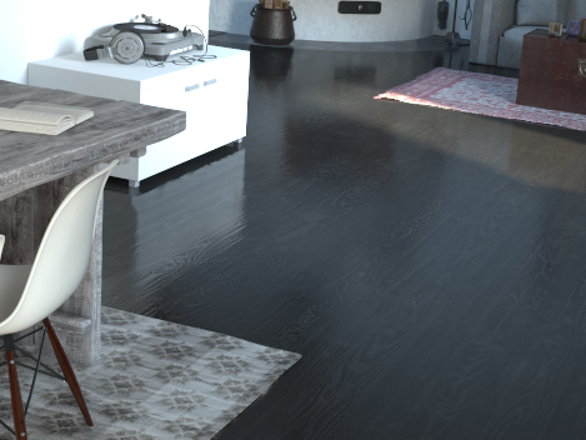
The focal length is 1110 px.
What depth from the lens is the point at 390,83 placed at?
8.02 metres

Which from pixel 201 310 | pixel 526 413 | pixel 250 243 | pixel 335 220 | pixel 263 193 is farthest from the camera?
pixel 263 193

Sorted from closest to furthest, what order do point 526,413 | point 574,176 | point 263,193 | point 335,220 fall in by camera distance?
point 526,413, point 335,220, point 263,193, point 574,176

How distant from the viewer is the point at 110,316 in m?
3.81

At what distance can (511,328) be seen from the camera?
3.90 m

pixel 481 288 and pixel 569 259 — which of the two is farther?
pixel 569 259

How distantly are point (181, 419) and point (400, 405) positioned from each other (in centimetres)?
64

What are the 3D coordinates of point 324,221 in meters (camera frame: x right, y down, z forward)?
(0.14, 0.01, 4.91)

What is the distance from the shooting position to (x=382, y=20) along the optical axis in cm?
980

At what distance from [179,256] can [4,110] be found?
1.46 metres

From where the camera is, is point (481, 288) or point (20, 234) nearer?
point (20, 234)

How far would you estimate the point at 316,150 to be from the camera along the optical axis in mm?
6065

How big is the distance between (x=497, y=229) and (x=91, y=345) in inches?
85.4

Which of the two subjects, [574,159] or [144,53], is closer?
[144,53]

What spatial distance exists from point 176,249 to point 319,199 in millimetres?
962

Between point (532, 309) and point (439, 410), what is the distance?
36.6 inches

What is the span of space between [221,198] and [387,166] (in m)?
1.08

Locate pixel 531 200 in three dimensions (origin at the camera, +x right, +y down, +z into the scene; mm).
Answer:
(1178, -94, 5399)

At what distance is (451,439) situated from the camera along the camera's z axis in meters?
3.14

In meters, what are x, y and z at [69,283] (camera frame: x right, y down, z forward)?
(-0.53, 0.15, 2.73)

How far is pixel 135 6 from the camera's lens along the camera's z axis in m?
6.01

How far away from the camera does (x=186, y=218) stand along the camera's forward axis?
486cm

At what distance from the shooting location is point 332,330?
3807mm
